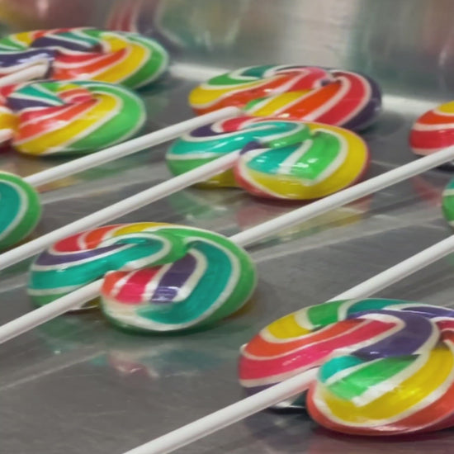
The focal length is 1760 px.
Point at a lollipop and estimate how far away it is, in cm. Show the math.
Pixel: (149, 274)
Edge pixels: (32, 267), (255, 281)
Size in the image = sqrt((255 - 32)^2 + (281 - 267)^2) = 223 px
Real size ≈ 6.3 cm
Distance = focal length * real size / size in the image = 1760 * 6.3 / 223 = 49.7 cm
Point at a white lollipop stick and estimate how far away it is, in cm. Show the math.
Pixel: (129, 147)
Edge pixels: (28, 182), (239, 109)
Size in the image = sqrt((239 - 28)^2 + (182 - 109)^2) = 223 px
Real size ≈ 7.7 cm
Distance = focal length * real size / size in the image = 1760 * 7.7 / 223 = 60.8 cm
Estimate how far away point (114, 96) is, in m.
0.644
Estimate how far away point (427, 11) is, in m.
0.683
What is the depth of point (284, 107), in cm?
63.3
